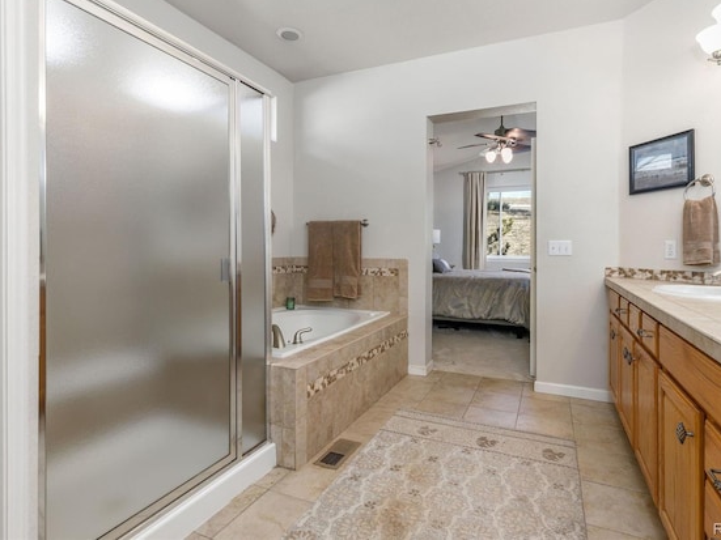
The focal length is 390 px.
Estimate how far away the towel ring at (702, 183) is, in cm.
230.5
